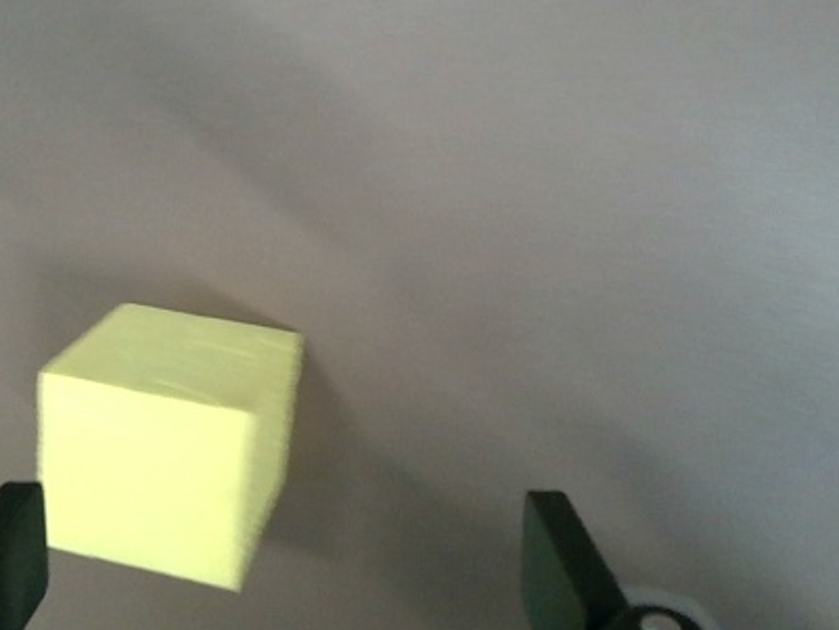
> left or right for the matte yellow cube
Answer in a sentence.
The matte yellow cube is positioned to the gripper's left.
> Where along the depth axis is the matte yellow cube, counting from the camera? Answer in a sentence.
The distance between the camera and the matte yellow cube comes out to 22.8 centimeters.
